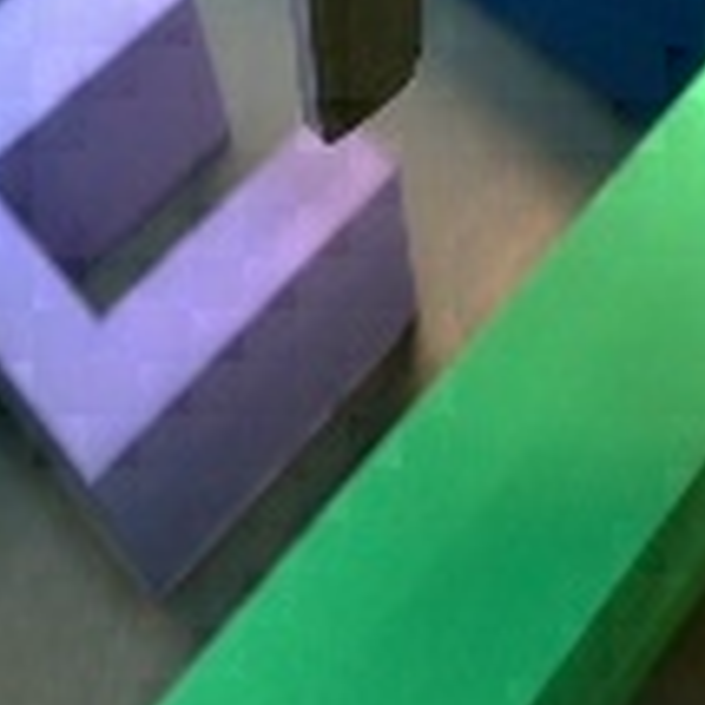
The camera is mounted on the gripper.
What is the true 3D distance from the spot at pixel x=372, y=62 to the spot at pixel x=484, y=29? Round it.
7cm.
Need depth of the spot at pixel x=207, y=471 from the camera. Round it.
18cm.
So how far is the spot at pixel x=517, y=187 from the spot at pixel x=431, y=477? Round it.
9cm.
